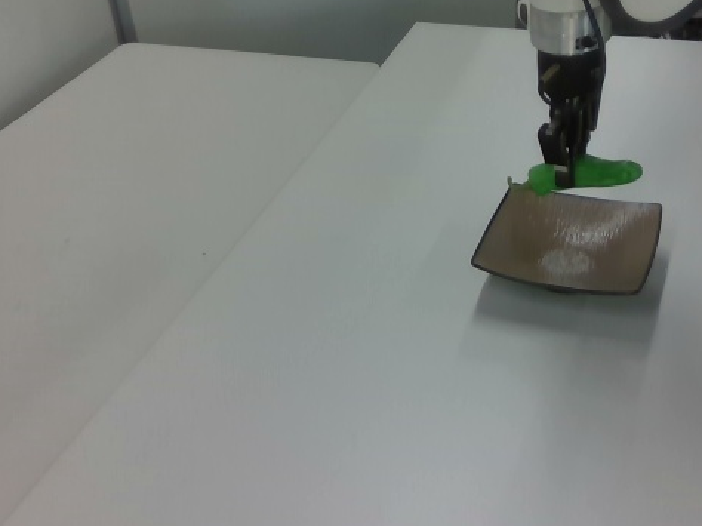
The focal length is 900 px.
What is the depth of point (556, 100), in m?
1.027
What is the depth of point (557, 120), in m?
1.031
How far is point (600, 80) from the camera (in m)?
1.021
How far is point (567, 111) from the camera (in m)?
1.030
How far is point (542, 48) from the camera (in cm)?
99.4
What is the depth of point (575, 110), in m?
1.045
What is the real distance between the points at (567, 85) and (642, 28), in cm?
15.0
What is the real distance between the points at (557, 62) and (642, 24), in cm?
15.6
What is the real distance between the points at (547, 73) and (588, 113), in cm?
8.9
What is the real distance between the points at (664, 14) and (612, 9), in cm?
4.9
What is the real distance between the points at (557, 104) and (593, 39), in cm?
8.7
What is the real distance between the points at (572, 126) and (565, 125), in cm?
1.5
